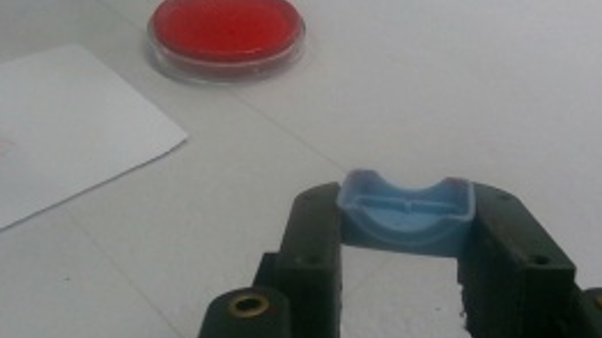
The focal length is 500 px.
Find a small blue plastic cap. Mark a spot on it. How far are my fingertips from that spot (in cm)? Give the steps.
Where the fingertips would meet: pixel (397, 226), depth ≈ 11.2 cm
Small blue plastic cap: pixel (405, 208), depth ≈ 8.3 cm
Forward = object depth - fingertip depth = 8.3 - 11.2 = -2.9 cm
Right of the fingertips ≈ -0.1 cm
Down from the fingertips ≈ -0.5 cm
Total distance = √(forward² + right² + down²) = √((-2.9)² + (-0.1)² + (-0.5)²) = 2.9 cm
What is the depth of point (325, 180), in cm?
20.5
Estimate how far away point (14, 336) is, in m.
0.147
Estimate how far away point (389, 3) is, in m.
0.324
